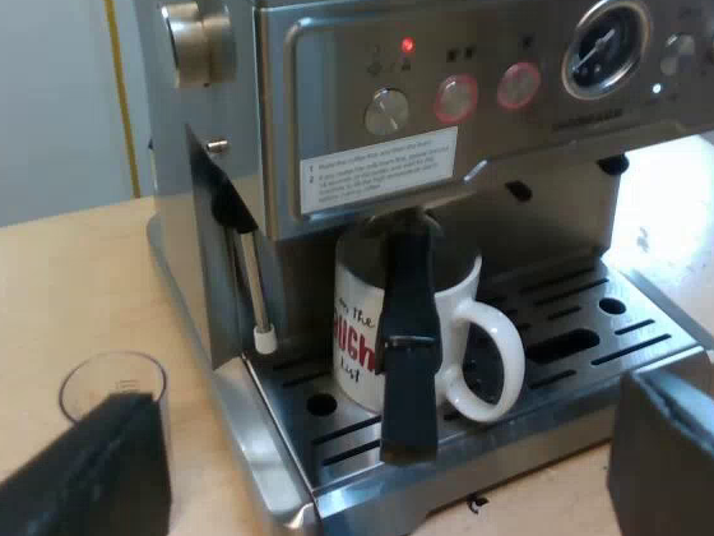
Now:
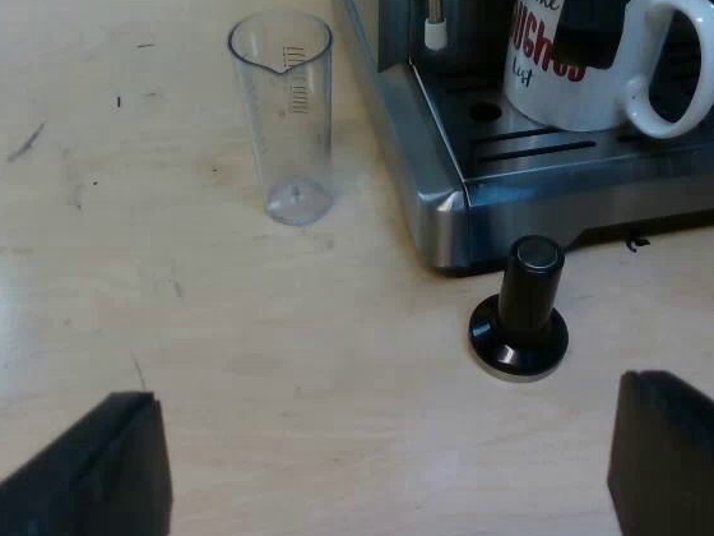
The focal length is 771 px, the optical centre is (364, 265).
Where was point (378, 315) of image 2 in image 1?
out of view
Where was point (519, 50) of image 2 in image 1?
[345, 352]
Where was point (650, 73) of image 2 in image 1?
[461, 360]
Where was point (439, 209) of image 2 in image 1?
[291, 526]
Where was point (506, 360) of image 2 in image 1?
out of view
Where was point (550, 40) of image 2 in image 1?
[371, 350]
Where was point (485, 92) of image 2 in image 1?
[319, 381]
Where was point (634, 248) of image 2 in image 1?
[475, 509]
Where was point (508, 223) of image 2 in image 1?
[357, 525]
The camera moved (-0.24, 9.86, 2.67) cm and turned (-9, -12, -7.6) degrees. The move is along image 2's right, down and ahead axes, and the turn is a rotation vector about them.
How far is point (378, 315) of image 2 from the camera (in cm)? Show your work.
Same point in image 1: out of view, so can't triangulate
Depth by eye ≈ 41.1 cm
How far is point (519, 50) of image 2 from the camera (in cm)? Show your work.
Same point in image 1: (345, 352)
Lens distortion: small
Without the rotation = (345, 352) rotated by (9, 12, 7.6) degrees = (504, 238)
Shift in y = 238 - 50 = 188 px
Pixels from centre = 238 - 265 = -27 px
Depth = (focal length × move down - pixels from centre × move ahead) / shift = (771 × 9.86 - (-27) × 2.67) / 188 = (7602.06 - (-72.09)) / 188 = 7674.15 / 188 = 40.8 cm
